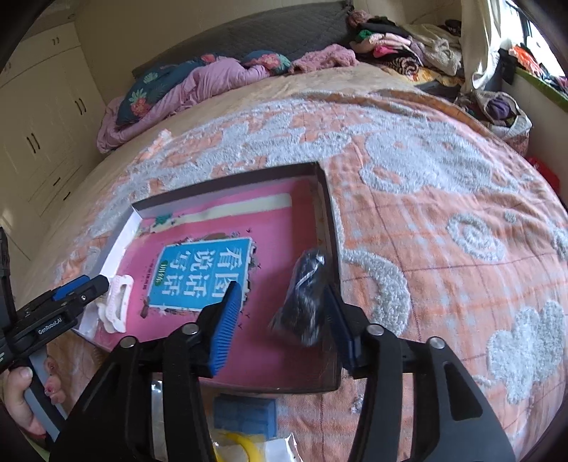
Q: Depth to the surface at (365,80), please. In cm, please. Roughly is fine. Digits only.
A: 65
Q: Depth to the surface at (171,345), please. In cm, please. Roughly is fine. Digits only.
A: 6
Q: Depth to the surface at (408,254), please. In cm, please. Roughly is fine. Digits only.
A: 17
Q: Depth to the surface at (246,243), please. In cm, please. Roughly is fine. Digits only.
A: 22
